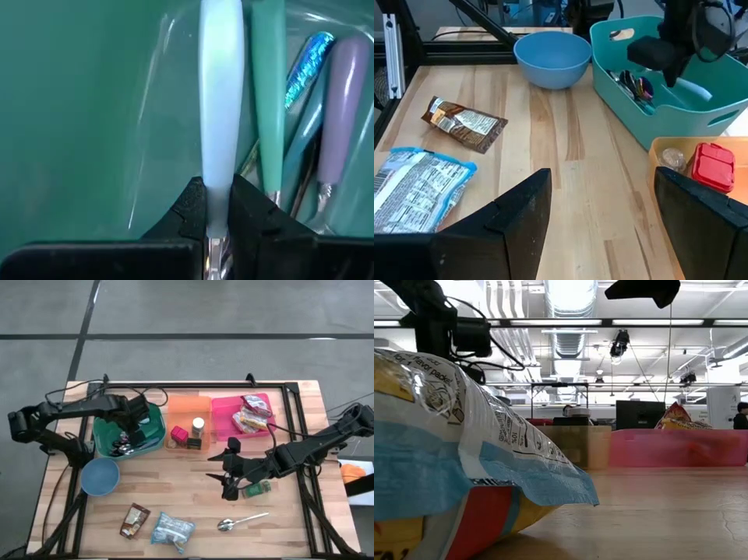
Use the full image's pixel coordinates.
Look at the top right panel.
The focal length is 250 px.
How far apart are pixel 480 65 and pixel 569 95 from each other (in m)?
0.217

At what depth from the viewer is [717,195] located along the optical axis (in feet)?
0.239

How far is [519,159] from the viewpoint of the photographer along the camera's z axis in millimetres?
398

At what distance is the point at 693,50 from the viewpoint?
0.356 metres

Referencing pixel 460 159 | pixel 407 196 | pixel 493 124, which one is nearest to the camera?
pixel 407 196

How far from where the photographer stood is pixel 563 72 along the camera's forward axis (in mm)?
447

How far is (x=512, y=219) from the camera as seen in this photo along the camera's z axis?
0.066m

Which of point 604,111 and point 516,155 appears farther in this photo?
point 604,111

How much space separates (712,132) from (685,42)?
13.7 cm

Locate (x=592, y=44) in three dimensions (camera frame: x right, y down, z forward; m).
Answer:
(0.056, -0.169, 0.443)

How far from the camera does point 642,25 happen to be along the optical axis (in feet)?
1.608

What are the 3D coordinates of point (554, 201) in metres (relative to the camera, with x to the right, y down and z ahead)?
(-0.008, 0.084, 0.349)

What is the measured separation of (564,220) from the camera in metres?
0.331

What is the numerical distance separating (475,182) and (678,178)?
1.074 feet

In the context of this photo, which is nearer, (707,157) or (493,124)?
(707,157)

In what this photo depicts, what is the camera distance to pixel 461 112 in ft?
1.444

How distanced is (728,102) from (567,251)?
35.3cm
